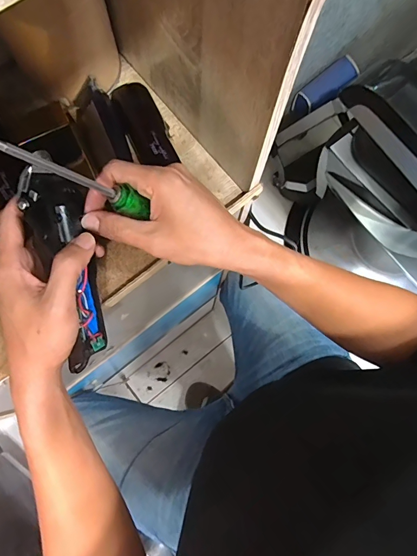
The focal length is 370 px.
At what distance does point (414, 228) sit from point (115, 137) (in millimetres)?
662

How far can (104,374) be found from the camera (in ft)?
3.778

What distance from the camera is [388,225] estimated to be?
31.90 inches

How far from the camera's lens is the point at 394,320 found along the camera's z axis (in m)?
0.377

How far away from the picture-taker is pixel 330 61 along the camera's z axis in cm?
99.3

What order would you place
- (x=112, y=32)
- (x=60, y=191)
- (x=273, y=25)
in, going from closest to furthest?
(x=273, y=25) → (x=60, y=191) → (x=112, y=32)

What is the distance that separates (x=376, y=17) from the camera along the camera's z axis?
978 mm

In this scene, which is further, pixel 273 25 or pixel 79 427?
pixel 79 427

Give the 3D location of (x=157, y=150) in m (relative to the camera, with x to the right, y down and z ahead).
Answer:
(-0.053, -0.131, 0.377)

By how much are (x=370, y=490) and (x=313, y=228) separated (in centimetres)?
110.4

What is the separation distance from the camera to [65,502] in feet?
1.039

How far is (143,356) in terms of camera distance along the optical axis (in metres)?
1.190

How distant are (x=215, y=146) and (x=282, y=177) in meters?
0.907

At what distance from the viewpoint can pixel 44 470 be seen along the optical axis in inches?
12.17

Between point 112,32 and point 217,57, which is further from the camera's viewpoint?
point 112,32

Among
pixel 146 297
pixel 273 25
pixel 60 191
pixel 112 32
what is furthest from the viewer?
pixel 146 297

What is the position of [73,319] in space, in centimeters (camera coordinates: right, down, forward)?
(-10.8, 3.3, 29.3)

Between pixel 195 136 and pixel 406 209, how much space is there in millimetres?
574

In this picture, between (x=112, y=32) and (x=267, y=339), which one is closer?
(x=112, y=32)

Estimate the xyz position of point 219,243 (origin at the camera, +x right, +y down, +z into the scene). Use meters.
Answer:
(0.009, -0.029, 0.312)

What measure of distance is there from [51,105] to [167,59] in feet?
0.485

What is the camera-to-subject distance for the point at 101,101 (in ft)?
1.218

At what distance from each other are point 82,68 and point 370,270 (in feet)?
3.512
